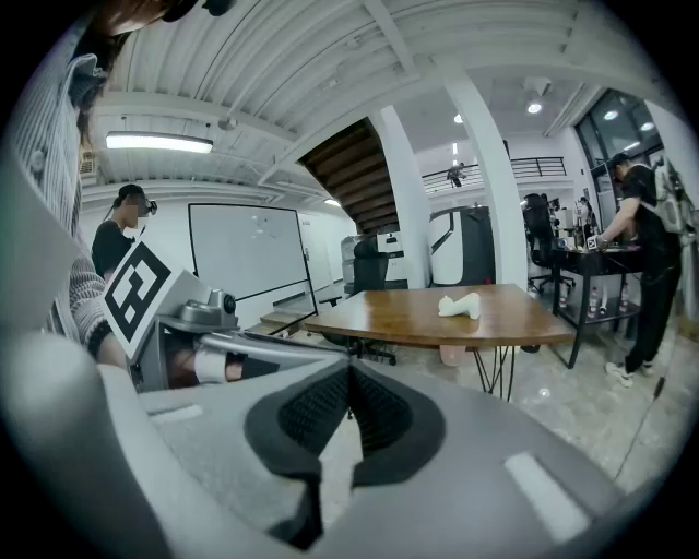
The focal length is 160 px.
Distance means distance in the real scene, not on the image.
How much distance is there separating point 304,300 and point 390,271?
2.210m

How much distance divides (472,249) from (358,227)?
2.588 meters

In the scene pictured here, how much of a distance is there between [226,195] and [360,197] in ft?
8.305

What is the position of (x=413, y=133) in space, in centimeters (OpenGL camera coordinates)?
(189.4, 437.8, -387.2)

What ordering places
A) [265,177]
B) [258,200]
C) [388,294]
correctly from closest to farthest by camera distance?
1. [388,294]
2. [265,177]
3. [258,200]

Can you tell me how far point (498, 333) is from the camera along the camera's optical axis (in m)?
0.368

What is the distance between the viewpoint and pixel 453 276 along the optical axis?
158.3 centimetres

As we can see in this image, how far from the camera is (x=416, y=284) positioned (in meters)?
1.673

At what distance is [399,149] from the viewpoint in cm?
170.1

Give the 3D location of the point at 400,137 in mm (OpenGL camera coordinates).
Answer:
(727, 2076, -1934)

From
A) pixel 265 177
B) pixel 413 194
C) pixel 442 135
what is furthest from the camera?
pixel 442 135

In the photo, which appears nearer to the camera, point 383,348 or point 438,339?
point 438,339

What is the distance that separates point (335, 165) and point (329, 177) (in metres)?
0.301

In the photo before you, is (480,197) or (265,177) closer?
(265,177)

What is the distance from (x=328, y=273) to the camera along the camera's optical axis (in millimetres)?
4400

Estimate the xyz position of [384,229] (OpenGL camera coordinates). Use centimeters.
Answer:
(49.6, 70.2, -231.4)

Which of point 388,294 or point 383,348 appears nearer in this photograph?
point 388,294

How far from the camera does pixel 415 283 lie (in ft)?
5.443

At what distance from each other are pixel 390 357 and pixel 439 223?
1.451m

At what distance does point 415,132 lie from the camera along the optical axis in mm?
3825

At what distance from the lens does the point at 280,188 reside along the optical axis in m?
2.740

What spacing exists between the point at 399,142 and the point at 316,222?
9.358 feet

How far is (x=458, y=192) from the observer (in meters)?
5.130
